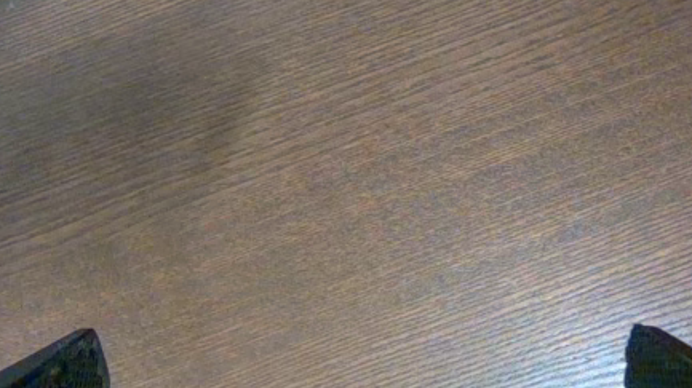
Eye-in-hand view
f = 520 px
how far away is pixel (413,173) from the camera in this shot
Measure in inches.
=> 10.3
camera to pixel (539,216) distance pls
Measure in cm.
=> 25.5
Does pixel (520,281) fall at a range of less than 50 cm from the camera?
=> Yep.
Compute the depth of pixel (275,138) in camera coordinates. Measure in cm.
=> 26.7
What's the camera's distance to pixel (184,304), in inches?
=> 10.3
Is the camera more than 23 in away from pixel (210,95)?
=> Nope.
